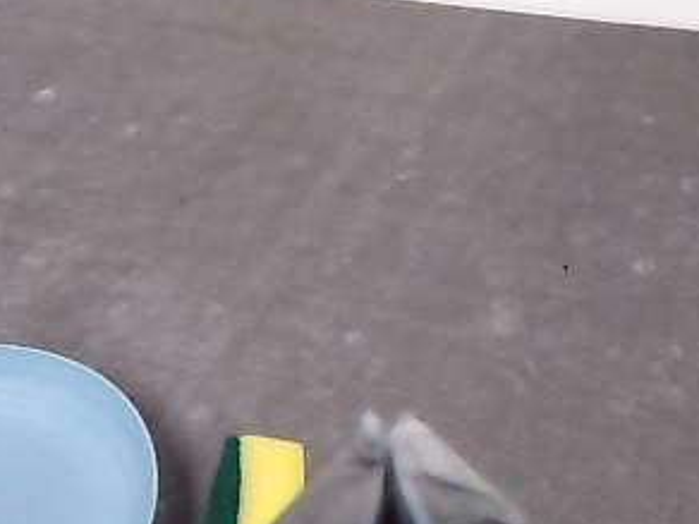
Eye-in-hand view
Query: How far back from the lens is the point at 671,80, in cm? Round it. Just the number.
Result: 72
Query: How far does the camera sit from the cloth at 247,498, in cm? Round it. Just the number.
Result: 38
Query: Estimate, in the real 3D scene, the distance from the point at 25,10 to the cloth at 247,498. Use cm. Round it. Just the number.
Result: 58
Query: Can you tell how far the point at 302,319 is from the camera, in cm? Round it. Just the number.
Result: 55
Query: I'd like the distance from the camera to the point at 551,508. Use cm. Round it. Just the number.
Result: 45
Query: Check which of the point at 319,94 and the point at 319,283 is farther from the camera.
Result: point at 319,94
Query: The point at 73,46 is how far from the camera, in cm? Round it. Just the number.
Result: 79
